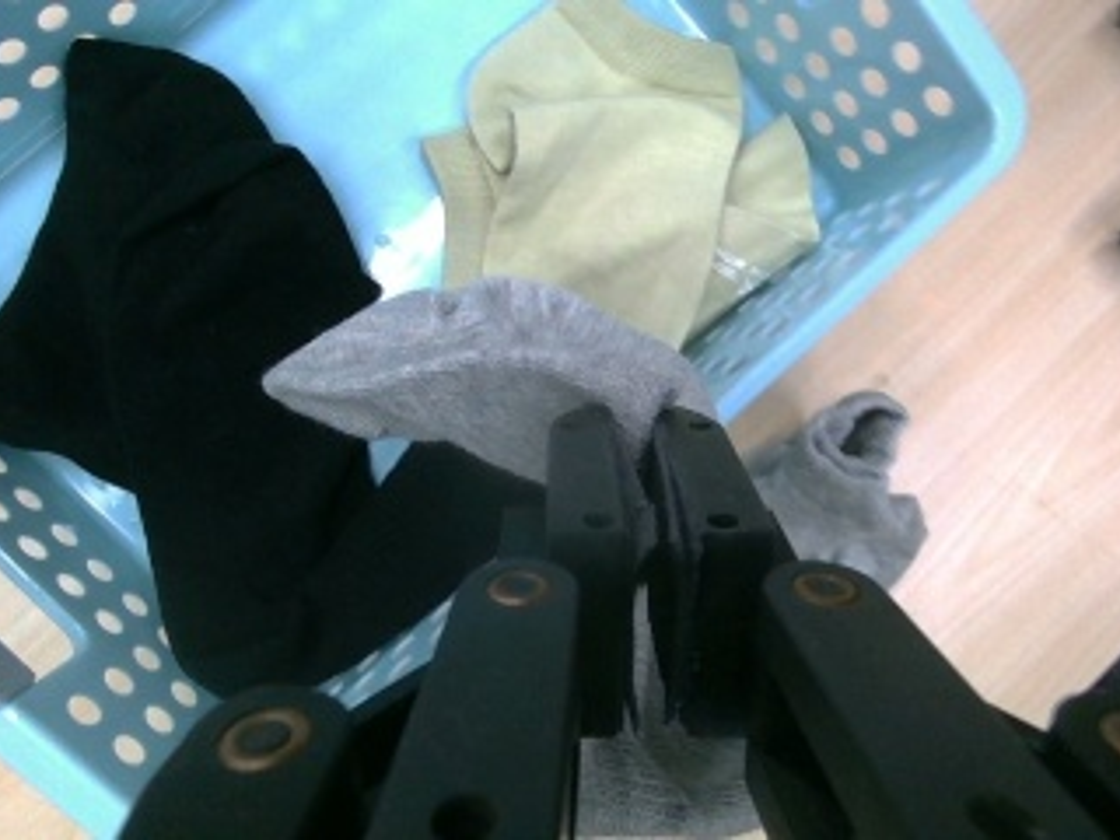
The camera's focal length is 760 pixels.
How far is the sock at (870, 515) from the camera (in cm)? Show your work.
Physical span ≈ 4.8 cm
Endpoints: (813, 421), (904, 570)
Apparent span = √((904 − 813)² + (570 − 421)²) = 175 px
Depth = focal length × physical span ÷ apparent span = 760 × 4.8 ÷ 175 = 20.8 cm
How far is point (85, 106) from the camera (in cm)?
22.8
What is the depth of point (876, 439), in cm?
22.0
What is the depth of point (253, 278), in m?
0.236
